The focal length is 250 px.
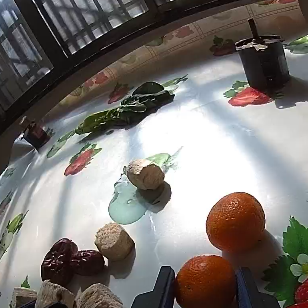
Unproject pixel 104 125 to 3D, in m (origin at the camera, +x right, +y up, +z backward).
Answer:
(-0.091, 0.053, -0.443)

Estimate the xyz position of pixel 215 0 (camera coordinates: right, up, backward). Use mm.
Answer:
(240, 750, -984)

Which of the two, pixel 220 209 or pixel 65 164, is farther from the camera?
pixel 65 164

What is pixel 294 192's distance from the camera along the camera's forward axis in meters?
0.141

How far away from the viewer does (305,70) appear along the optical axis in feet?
0.905

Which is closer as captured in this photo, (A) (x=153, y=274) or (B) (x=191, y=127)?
(A) (x=153, y=274)

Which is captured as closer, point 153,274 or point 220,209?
point 220,209

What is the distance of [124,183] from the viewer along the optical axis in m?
0.253

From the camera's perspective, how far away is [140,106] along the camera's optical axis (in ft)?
1.237

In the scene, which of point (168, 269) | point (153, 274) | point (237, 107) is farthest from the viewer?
point (237, 107)

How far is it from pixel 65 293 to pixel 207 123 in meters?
0.219

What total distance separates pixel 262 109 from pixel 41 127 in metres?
0.679

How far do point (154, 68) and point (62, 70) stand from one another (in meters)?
1.037

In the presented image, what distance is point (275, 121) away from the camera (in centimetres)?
21.5

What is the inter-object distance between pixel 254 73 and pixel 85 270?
0.908ft

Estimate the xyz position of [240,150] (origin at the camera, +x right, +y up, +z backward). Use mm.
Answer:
(74, 4, -203)

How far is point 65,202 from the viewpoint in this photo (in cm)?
29.6

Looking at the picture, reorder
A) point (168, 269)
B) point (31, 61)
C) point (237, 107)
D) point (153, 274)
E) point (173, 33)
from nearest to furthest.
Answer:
point (168, 269) < point (153, 274) < point (237, 107) < point (173, 33) < point (31, 61)

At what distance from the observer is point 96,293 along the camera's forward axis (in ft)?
0.418

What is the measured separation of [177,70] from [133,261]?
43.4cm

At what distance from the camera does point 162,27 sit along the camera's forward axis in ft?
3.533

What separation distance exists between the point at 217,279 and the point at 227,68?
1.230 feet

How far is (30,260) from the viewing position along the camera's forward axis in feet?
0.796
